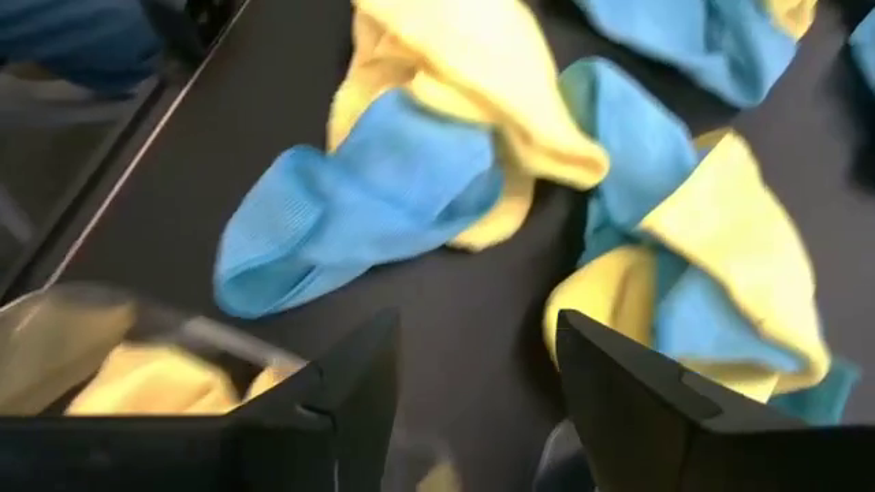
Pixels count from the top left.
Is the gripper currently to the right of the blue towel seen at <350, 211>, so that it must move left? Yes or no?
yes

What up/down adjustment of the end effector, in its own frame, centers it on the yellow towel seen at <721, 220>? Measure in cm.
2.9 cm down

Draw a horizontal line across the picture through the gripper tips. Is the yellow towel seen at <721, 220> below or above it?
above

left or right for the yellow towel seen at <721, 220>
right

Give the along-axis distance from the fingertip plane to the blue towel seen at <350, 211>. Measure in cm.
13.4 cm

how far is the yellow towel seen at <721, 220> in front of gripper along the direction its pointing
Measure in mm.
181 mm

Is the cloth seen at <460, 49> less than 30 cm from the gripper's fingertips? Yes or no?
yes

